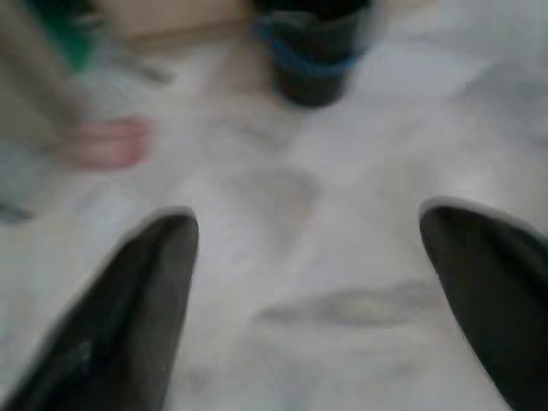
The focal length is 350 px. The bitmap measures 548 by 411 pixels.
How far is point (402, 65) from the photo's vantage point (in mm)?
926

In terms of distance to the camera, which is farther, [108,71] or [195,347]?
[108,71]

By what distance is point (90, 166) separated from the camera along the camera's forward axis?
90.4 cm

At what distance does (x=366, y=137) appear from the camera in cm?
86.5

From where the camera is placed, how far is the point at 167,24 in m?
0.926

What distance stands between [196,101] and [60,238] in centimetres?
49.3

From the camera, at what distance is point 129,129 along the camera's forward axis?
91.0 cm

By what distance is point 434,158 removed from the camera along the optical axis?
834 mm

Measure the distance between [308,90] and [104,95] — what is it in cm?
60.3

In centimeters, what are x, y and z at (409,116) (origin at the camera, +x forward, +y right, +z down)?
(87.3, 34.5, -22.1)

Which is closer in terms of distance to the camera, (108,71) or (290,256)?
(290,256)

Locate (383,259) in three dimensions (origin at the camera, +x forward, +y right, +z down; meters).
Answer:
(0.774, 0.245, 0.126)

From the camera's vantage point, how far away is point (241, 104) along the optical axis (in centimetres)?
92.6

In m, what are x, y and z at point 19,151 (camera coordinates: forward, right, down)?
(0.947, -0.708, -0.146)

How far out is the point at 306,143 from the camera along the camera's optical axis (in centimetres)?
87.2

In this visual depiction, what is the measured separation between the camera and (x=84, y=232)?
84.3 cm

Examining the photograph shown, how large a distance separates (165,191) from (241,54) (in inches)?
18.00

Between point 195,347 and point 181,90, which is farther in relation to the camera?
point 181,90

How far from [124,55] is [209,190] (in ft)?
1.794

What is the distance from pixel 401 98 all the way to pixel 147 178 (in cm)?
68.6

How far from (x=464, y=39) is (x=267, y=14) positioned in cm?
54.9
